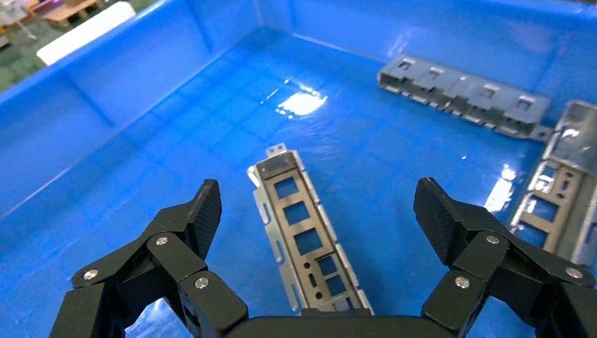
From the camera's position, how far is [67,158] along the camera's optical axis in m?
0.246

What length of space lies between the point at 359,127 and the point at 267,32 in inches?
6.81

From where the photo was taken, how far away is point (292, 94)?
0.869 feet

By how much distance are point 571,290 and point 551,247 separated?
3.68 inches

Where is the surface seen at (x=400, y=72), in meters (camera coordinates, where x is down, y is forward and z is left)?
(-0.078, 0.237, -0.079)

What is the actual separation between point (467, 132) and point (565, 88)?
61 millimetres

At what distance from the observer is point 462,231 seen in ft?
0.375

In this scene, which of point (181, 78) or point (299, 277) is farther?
point (181, 78)

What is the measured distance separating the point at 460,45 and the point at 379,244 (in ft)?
0.511

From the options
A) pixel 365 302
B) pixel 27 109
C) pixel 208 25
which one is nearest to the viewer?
pixel 365 302

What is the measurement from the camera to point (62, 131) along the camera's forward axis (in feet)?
0.771

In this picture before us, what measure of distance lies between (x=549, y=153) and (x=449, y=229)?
0.119m

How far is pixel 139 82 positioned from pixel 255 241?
182mm

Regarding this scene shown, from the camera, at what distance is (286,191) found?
0.661 ft

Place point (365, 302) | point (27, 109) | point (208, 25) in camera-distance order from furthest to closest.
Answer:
point (208, 25) → point (27, 109) → point (365, 302)

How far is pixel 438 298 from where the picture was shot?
77 mm

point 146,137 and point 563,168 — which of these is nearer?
point 563,168

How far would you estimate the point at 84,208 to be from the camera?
225mm

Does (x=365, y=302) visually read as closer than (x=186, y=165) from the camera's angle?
Yes

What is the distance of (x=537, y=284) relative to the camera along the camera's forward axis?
93 millimetres

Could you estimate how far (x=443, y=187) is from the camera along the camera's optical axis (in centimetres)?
19.3

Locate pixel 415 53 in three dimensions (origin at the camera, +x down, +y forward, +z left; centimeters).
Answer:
(-9.6, 24.6, -9.4)

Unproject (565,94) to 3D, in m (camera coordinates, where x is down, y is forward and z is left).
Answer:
(-0.050, 0.196, -0.172)
